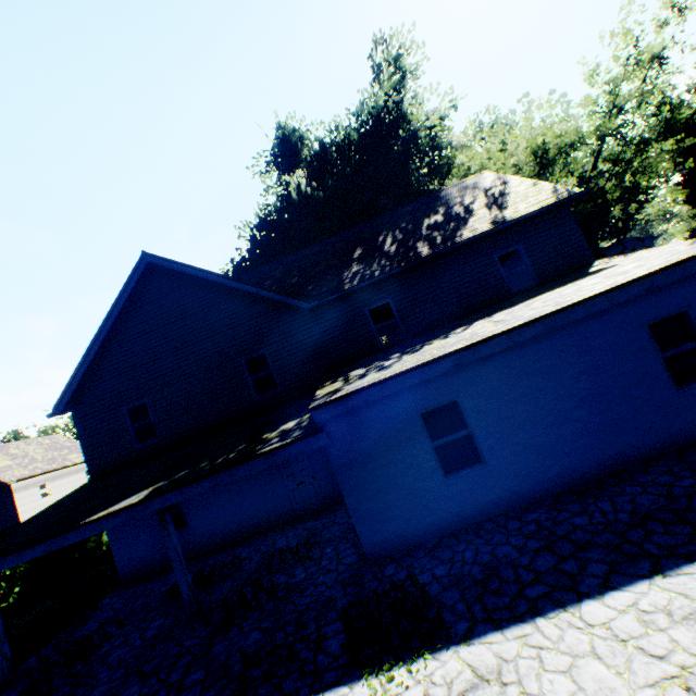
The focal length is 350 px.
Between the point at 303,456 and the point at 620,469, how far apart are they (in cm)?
917

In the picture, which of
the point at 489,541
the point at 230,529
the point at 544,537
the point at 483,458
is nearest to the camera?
the point at 544,537

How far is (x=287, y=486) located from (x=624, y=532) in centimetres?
997

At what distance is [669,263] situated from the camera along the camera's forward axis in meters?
7.13

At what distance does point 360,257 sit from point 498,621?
1265 cm

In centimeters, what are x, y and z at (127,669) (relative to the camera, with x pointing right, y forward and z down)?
(-439, 693, 640)

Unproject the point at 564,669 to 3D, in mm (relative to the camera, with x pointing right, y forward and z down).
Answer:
(2249, 3607, 3331)

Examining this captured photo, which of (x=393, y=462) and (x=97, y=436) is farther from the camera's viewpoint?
(x=97, y=436)

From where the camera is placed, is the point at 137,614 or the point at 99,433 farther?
the point at 99,433

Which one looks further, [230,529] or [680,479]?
[230,529]

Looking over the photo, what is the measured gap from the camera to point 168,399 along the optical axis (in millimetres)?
13266

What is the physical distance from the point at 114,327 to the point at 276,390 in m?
7.04

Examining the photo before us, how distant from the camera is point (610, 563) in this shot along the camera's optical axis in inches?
187

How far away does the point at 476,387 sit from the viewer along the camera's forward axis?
7.40 meters

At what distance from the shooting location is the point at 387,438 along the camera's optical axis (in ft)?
24.6

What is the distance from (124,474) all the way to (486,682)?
11.7 meters

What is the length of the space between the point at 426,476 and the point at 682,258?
22.7ft

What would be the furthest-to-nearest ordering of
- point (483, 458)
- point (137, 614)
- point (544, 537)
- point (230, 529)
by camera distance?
point (230, 529), point (137, 614), point (483, 458), point (544, 537)

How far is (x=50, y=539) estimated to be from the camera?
7957 millimetres

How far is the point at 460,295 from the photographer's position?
1255 cm

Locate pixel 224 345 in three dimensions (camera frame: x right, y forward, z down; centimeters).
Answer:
(-469, 1323, -10)

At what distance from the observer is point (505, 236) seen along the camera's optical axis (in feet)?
41.3

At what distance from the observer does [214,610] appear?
7.93 metres
